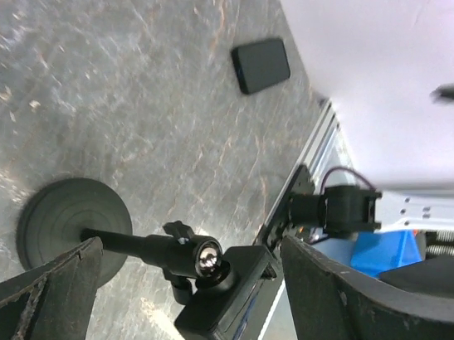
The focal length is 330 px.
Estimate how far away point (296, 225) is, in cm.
58.6
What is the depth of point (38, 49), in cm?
29.3
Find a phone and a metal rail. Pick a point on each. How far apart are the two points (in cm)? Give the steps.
Phone: at (261, 65), depth: about 53.0 cm
Metal rail: at (314, 166), depth: about 68.8 cm
Gap across the image: about 20.8 cm
Depth gap = 68.8 - 53.0 = 15.8 cm
Total distance = sqrt(gap across the image^2 + depth gap^2) = sqrt(20.8^2 + 15.8^2) = 26.1 cm
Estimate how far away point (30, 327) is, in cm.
8.3
